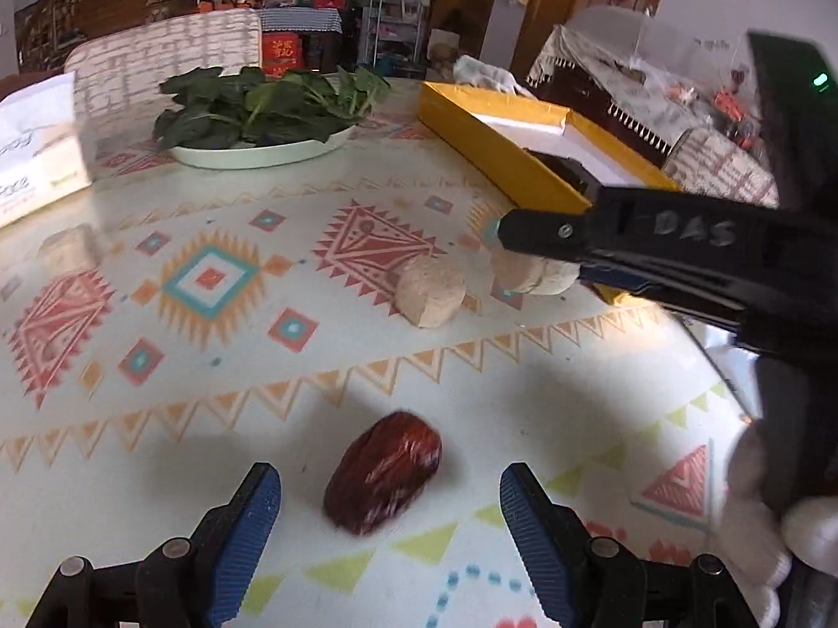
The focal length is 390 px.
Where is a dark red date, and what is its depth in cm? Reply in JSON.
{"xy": [383, 481], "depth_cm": 11.1}
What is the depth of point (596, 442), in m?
0.155
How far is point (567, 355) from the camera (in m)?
0.184
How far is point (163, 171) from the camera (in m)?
0.244
